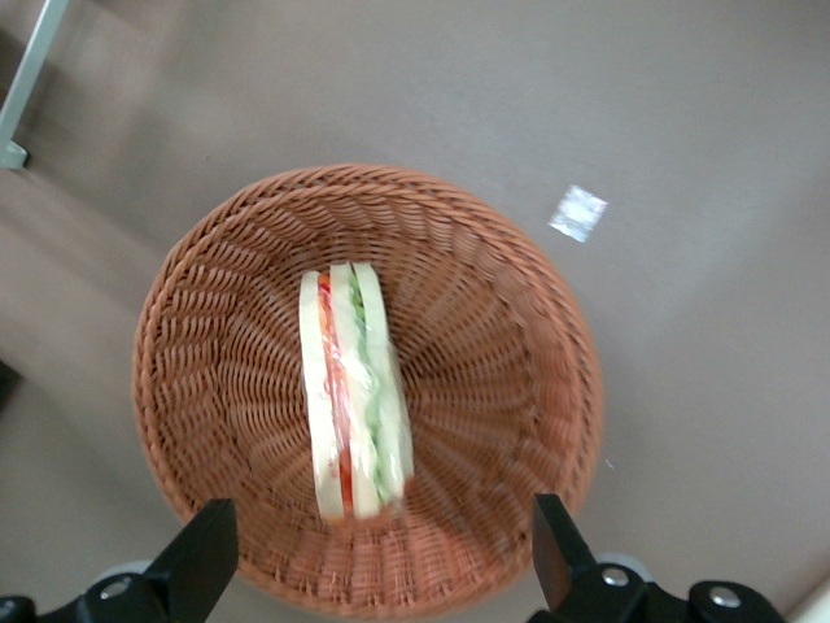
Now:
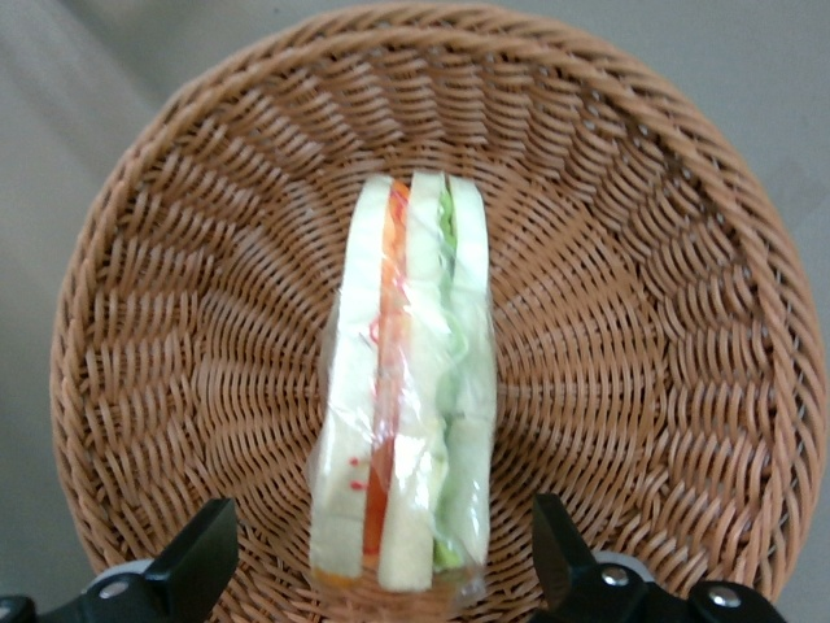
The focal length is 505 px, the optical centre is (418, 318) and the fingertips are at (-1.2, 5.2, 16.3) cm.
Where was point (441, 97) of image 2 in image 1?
[334, 213]
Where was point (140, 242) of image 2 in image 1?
[170, 349]
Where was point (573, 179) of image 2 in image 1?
[434, 241]
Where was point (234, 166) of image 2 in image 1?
[215, 284]
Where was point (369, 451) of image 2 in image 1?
[337, 456]
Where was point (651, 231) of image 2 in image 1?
[488, 266]
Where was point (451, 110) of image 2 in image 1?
[344, 217]
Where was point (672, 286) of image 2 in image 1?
[511, 295]
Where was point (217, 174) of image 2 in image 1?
[205, 292]
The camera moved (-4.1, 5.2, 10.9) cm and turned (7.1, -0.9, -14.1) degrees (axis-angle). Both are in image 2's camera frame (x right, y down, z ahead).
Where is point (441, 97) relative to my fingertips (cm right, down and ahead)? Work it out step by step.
Match in image 1: (334, 213)
Lens distortion: small
With the camera's turn undone = (334, 213) rotated by (-7.1, 0.9, 14.1) degrees = (364, 261)
Shift in y = 261 - 97 = 164 px
Pixels from centre = 261 - 318 = -57 px
Depth = (focal length * move down - pixels from centre * move ahead) / shift = (505 * 5.2 - (-57) * 10.9) / 164 = (2626 - (-621.3)) / 164 = 3247.3 / 164 = 19.8 cm
Right of the camera = (x - centre x) * depth / focal length = (441 - 418) * 19.8 / 505 = 0.9 cm
Down from the camera = (y - centre y) * depth / focal length = (97 - 318) * 19.8 / 505 = -8.7 cm
From the fingertips = (right, down, depth) - fingertips = (0.9, -8.7, 19.8) - (-1.2, 5.2, 16.3) = (2.1, -13.9, 3.5) cm
Between the fingers? no
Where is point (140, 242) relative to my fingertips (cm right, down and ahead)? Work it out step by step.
Match in image 1: (170, 349)
Lens distortion: small
With the camera's turn undone = (170, 349) rotated by (-7.1, 0.9, 14.1) degrees = (170, 351)
Shift in y = 351 - 242 = 109 px
Pixels from centre = 351 - 318 = 33 px
Depth = (focal length * move down - pixels from centre * move ahead) / shift = (505 * 5.2 - 33 * 10.9) / 109 = (2626 - 359.7) / 109 = 2266.3 / 109 = 20.8 cm
Right of the camera: about -11.6 cm
Down from the camera: about -3.2 cm
From the fingertips = (right, down, depth) - fingertips = (-11.6, -3.2, 20.8) - (-1.2, 5.2, 16.3) = (-10.4, -8.4, 4.5) cm
Between the fingers? no
